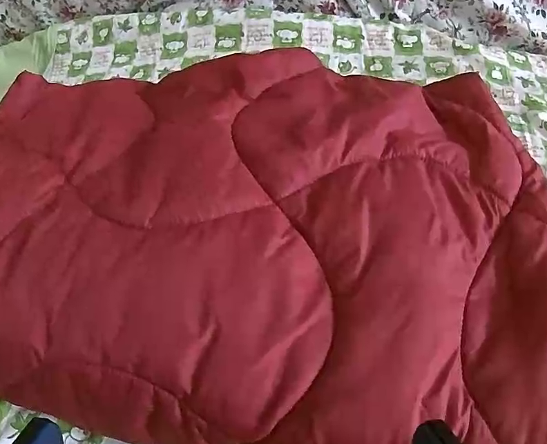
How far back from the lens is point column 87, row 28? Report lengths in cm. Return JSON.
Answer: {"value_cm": 59.2}
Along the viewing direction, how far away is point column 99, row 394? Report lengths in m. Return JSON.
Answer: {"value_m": 0.177}
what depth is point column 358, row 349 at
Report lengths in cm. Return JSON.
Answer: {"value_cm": 17.2}
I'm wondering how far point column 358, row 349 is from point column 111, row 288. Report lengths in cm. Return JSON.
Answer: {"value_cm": 11.6}
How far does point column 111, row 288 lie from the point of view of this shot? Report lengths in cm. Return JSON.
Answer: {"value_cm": 18.8}
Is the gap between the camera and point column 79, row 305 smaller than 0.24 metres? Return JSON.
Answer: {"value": true}
